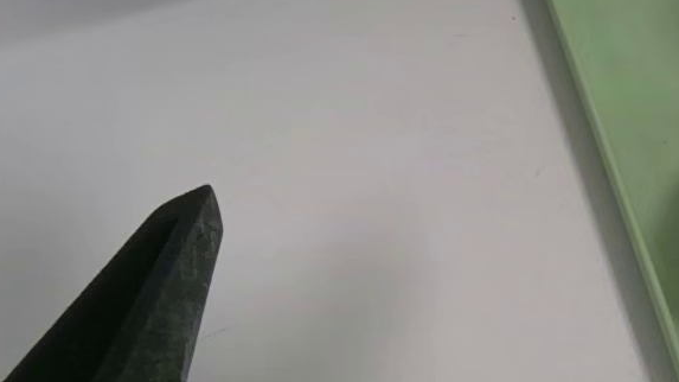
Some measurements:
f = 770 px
Based on this photo, what's the distance between the surface at <498, 361> and the surface at <472, 103>? I need it in mm.
Answer:
94
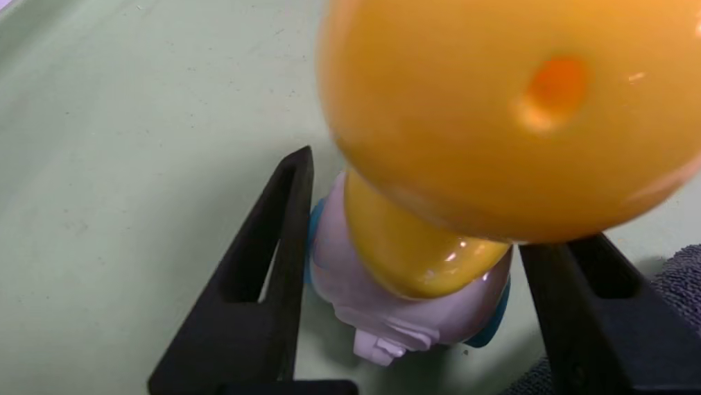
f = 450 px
Based on this photo, what's the distance between the surface at <633, 16> and the surface at <166, 0>? I need it in mm.
Answer:
168
